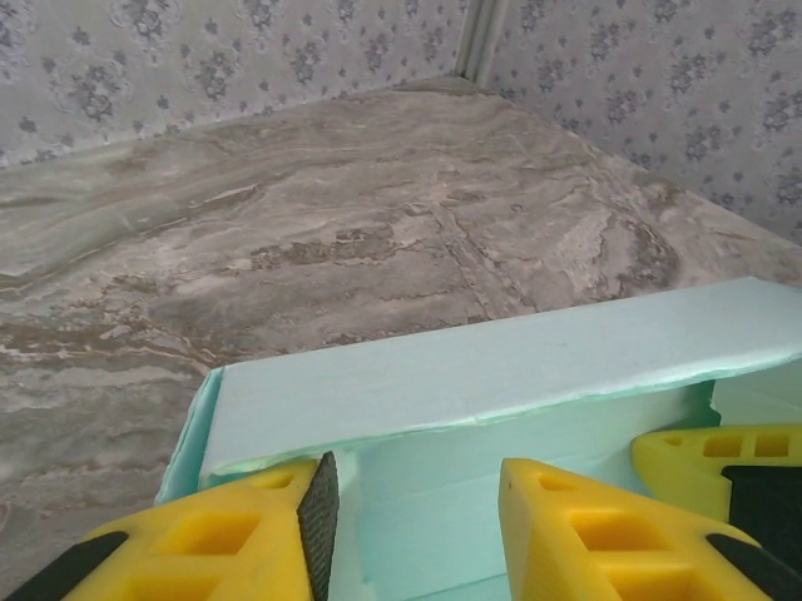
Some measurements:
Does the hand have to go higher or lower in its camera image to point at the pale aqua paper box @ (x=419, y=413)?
up
